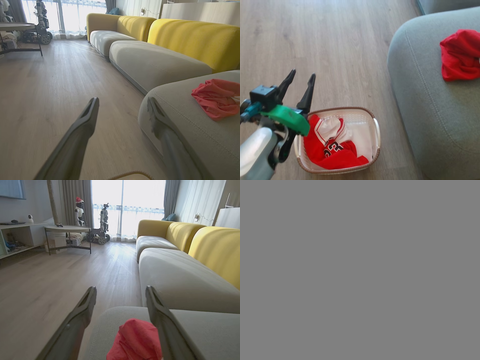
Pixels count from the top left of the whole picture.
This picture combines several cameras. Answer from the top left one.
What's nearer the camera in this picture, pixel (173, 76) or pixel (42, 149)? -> pixel (42, 149)
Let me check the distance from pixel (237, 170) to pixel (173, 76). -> approximately 24.5 inches
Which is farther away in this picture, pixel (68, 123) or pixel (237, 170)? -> pixel (68, 123)
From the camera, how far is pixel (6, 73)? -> approximately 54.3 inches
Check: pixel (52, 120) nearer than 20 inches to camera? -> no
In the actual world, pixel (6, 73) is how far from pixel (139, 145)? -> approximately 63.5 inches
